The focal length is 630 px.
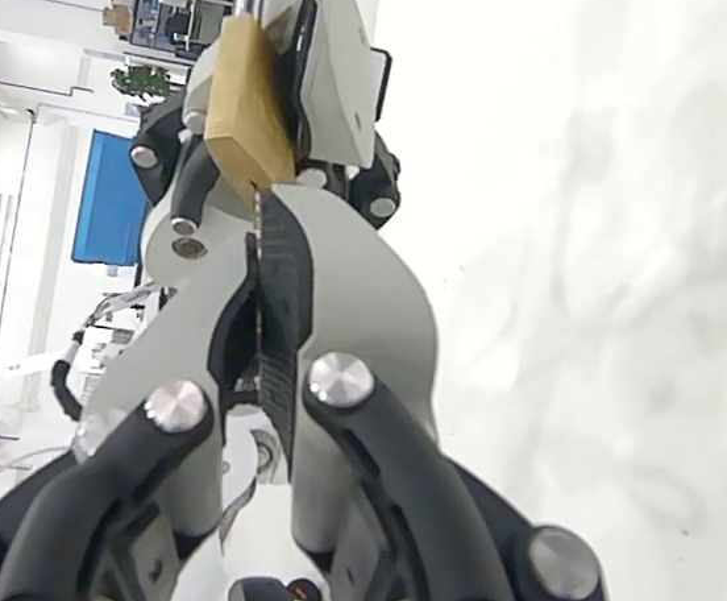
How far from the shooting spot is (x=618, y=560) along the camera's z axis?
0.29 m

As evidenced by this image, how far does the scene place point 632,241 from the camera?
294 mm

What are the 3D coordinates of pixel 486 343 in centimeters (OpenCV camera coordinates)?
(7.5, 2.3, 39.5)

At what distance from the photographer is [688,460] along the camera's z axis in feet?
0.86

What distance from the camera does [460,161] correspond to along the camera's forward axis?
439 millimetres

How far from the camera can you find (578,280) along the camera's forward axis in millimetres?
325

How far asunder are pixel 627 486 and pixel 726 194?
4.85 inches

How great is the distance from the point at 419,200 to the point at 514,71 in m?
0.13

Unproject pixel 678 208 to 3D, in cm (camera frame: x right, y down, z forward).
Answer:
(12.6, -3.8, 27.2)

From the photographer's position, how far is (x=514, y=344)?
0.37 meters

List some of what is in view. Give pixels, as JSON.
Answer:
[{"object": "key", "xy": [256, 222]}]

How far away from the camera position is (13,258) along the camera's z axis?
6.07 m

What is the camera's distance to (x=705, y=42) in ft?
0.86
